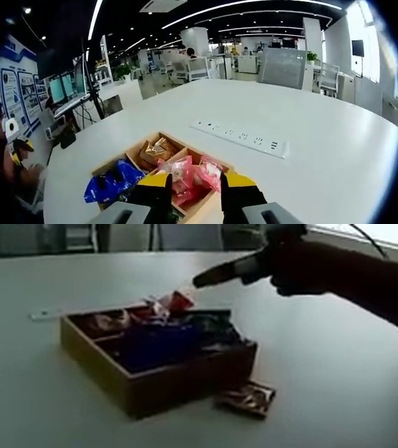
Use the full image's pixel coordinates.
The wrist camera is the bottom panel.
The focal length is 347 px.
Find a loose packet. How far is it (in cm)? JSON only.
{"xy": [249, 397], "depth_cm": 40.0}
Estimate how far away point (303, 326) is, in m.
0.695
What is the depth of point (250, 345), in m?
0.456
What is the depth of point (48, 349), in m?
0.466
